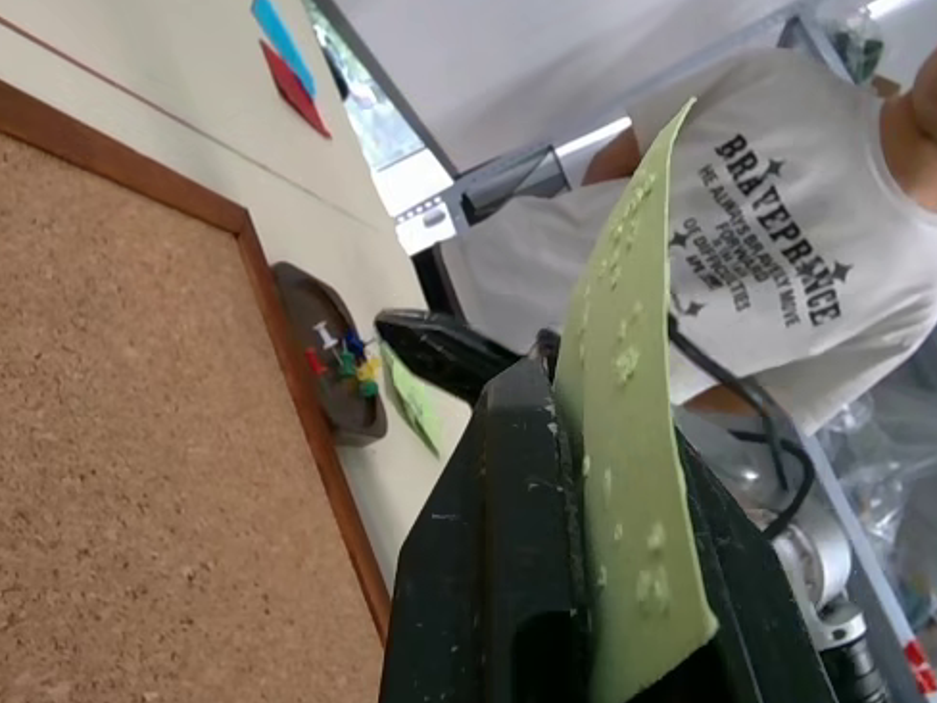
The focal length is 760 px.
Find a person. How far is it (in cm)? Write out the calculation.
Location: (793, 246)
Opposite edges: (724, 61), (924, 338)
Apparent size = √((924 − 724)² + (338 − 61)²) = 342 px
Real size ≈ 41.7 cm
Depth = focal length × real size ÷ apparent size = 760 × 41.7 ÷ 342 = 92.7 cm
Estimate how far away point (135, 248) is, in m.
0.247
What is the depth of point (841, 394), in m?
0.936
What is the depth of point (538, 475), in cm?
6.9
